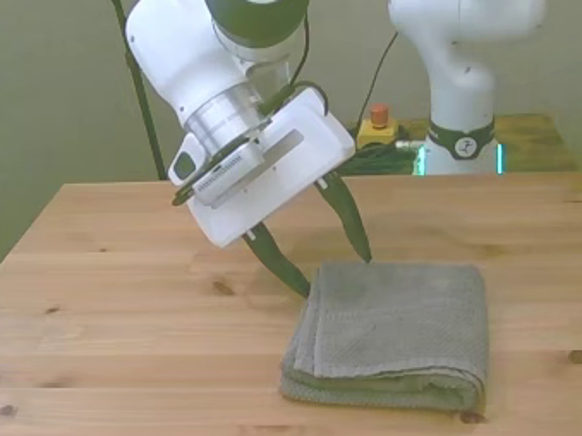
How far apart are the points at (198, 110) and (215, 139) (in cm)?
3.3
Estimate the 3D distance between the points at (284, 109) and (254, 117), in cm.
3.4
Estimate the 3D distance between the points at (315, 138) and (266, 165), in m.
0.063
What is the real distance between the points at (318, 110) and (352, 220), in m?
0.119
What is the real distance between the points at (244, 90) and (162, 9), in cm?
11.0
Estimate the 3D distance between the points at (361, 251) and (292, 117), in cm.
15.3
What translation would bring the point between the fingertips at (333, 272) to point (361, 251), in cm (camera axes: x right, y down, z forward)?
3.0, -2.3, -3.1
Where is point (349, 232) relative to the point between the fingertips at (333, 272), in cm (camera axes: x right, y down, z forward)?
1.7, -4.3, -3.3
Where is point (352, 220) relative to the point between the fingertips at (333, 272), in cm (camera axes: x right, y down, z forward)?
2.1, -5.5, -2.5
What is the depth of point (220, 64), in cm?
68.5
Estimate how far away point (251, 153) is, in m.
0.698
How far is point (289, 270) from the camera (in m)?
0.739
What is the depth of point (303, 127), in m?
0.670
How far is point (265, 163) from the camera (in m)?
0.700
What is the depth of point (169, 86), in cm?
67.8
